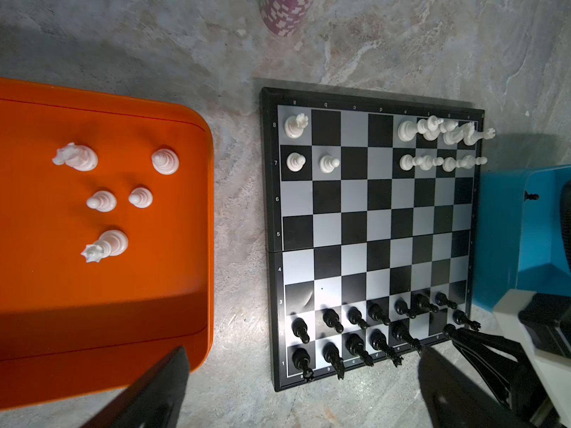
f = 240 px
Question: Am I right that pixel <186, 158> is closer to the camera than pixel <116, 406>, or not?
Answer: no

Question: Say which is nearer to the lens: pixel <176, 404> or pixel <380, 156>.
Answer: pixel <176, 404>

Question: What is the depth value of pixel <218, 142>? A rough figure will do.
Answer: 23 centimetres

